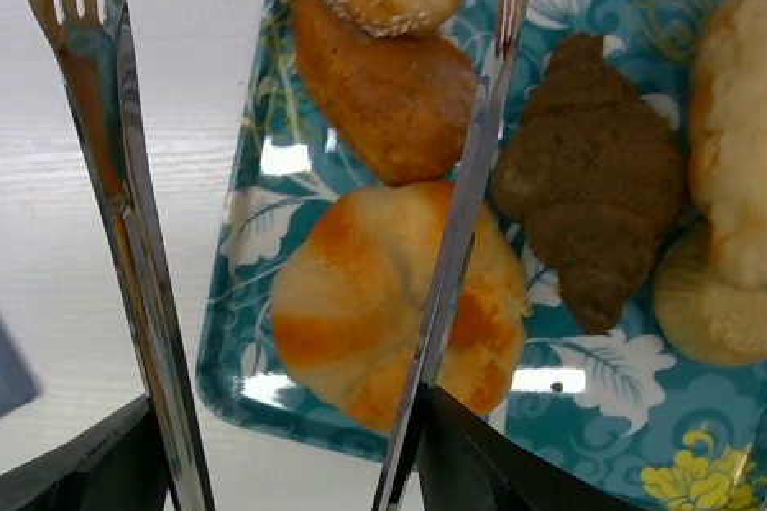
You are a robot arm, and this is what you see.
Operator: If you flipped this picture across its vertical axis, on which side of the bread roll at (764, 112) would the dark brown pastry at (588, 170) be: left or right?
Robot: Right
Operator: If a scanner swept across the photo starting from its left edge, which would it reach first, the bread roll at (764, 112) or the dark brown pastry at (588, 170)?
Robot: The dark brown pastry
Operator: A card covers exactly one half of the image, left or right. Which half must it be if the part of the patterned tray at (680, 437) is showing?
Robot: Left
